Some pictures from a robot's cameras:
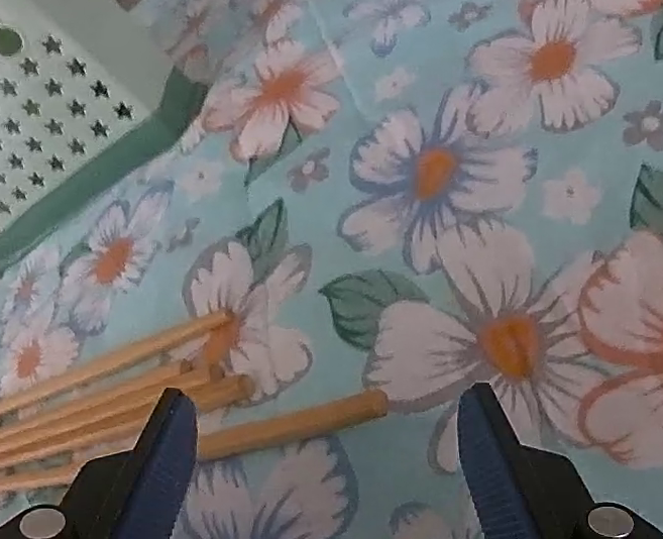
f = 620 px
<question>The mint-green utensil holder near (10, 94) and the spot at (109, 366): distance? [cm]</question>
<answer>14.9 centimetres</answer>
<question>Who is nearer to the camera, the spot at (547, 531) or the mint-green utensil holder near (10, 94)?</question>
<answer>the spot at (547, 531)</answer>
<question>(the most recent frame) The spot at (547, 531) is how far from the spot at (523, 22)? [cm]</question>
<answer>18.3 centimetres</answer>
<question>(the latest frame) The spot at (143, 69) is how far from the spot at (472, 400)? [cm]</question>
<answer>23.9 centimetres</answer>
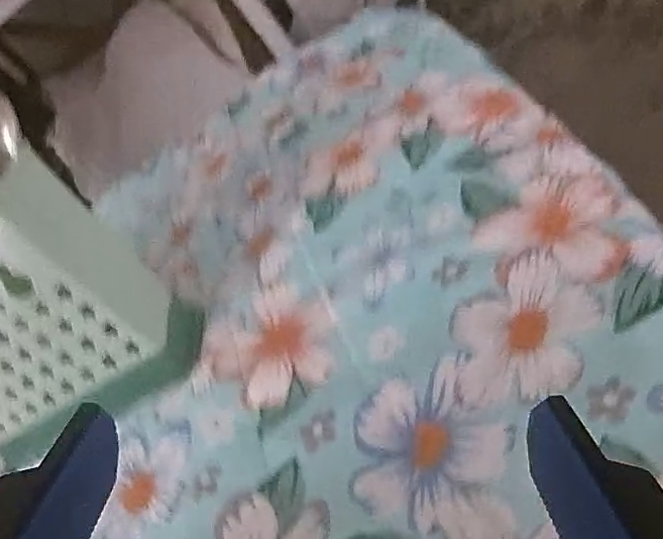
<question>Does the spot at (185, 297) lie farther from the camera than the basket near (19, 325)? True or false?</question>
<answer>true</answer>
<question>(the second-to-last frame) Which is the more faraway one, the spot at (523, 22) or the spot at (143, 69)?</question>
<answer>the spot at (143, 69)</answer>
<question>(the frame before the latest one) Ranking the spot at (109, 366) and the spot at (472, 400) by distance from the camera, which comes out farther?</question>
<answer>the spot at (109, 366)</answer>
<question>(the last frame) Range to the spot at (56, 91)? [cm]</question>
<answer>140.0 centimetres</answer>
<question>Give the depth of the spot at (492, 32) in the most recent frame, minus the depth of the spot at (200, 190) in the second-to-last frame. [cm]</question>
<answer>104.3 centimetres</answer>
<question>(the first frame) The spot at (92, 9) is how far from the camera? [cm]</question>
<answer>26.0 centimetres</answer>
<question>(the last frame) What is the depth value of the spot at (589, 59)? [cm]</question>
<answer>105.8 centimetres</answer>
